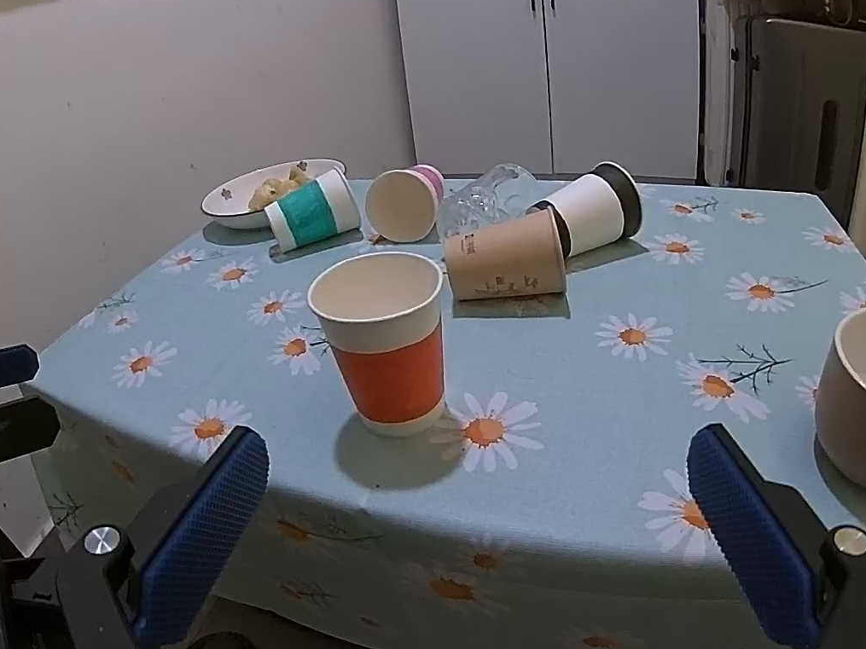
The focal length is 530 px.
Horizontal move in the image needed to bring the brown paper cup located at column 511, row 258 to the orange-banded paper cup located at column 374, row 347: left.
With the orange-banded paper cup located at column 374, row 347 as reference, camera depth of the brown paper cup located at column 511, row 258: farther.
